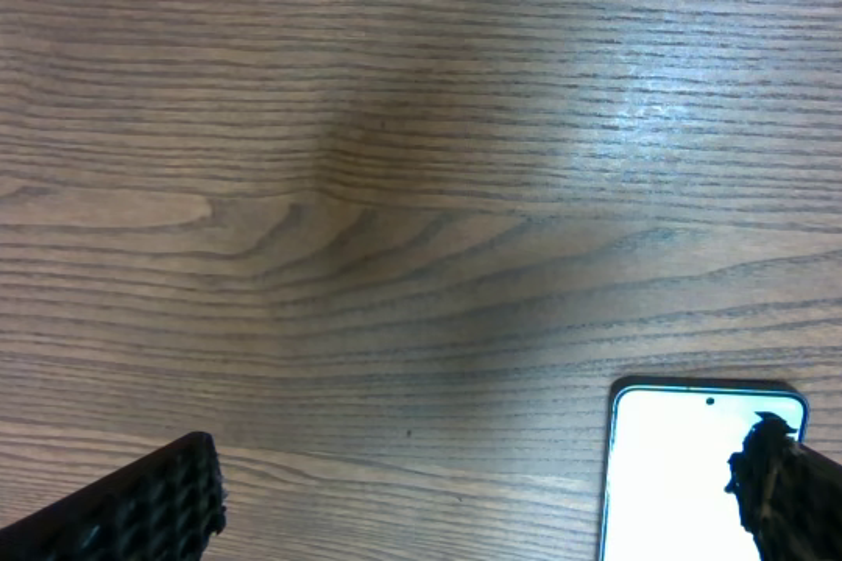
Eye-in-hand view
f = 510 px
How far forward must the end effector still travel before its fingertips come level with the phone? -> 9.4 centimetres.
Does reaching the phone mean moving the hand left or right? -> Right.
